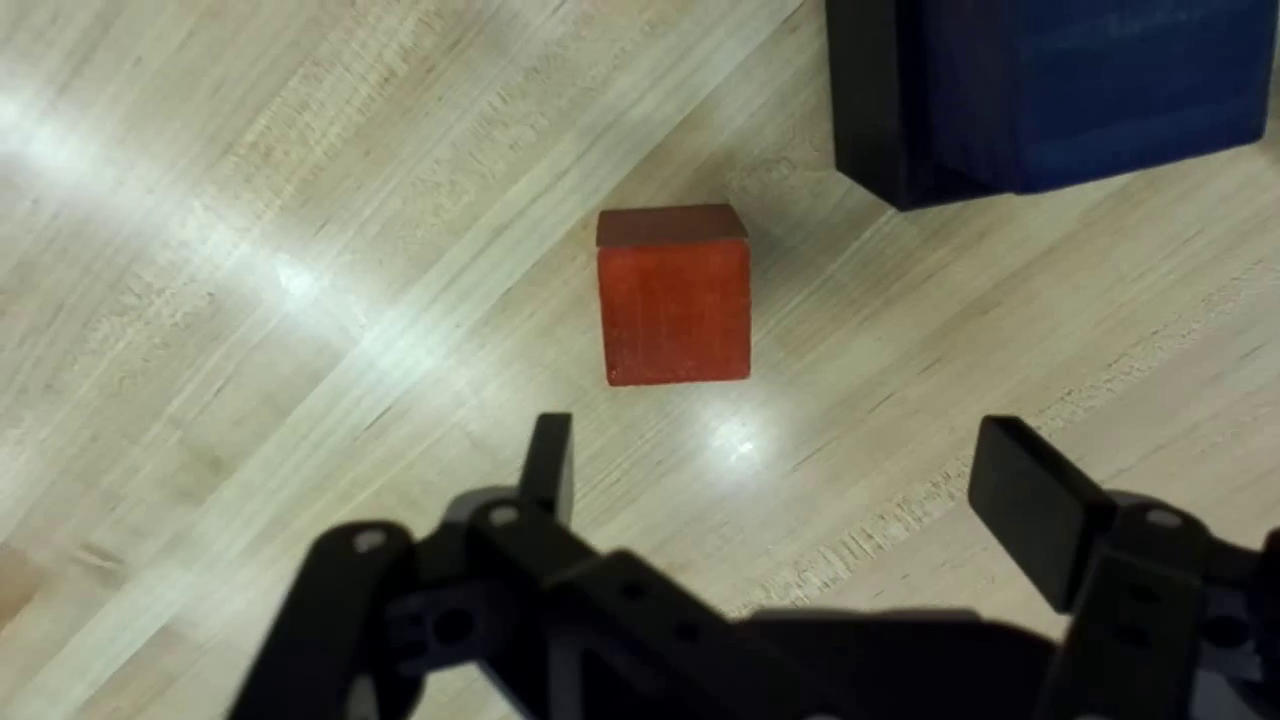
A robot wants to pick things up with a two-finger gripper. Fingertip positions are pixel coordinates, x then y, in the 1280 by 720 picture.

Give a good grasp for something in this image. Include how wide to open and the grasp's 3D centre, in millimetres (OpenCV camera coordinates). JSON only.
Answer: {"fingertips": [[574, 292], [769, 280]], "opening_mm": 71, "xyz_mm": [11, -27, 267]}

